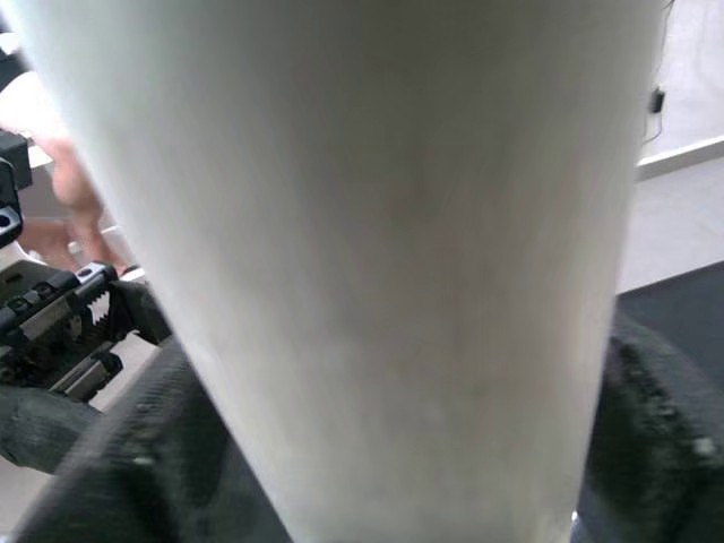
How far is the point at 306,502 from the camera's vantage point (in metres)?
0.061

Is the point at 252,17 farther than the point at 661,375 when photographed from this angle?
No

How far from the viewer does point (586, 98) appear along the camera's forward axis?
0.041 m

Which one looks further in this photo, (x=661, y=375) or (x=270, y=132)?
(x=661, y=375)

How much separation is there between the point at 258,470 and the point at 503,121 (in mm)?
56

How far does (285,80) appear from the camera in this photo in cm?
3.8

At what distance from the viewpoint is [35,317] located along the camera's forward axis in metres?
0.160

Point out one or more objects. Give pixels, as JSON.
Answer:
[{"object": "leg", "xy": [375, 259]}]

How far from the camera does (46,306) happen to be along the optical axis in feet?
0.545

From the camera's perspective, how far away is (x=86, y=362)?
0.172 meters

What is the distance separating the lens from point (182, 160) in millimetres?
43

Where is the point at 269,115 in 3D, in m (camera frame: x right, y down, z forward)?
(-0.008, -0.013, 0.039)

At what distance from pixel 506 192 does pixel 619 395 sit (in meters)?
0.038

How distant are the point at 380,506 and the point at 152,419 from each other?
3.1cm

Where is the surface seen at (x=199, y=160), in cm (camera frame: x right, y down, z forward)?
(-1.5, -1.0, 4.2)

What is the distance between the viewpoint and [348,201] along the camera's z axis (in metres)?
0.042
